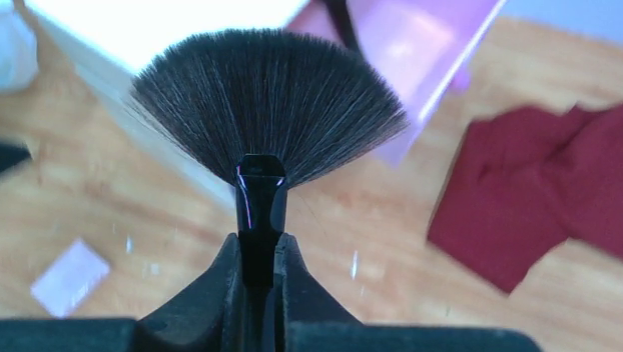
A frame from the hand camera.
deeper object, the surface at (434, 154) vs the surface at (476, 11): The surface at (434, 154).
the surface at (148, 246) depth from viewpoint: 47.0 cm.
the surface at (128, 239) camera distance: 47.2 cm.
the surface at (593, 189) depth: 49.1 cm.
